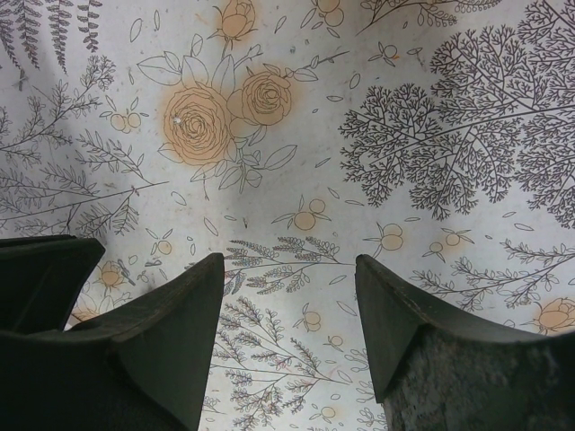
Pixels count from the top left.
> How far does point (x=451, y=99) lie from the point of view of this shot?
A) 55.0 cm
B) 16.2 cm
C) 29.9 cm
B
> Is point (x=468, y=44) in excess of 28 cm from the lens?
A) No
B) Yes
A
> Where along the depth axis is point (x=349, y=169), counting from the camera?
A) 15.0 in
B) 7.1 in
B
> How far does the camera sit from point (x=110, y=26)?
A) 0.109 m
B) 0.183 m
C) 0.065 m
B
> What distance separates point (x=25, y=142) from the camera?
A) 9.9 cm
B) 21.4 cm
B
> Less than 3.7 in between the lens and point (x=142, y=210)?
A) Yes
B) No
B
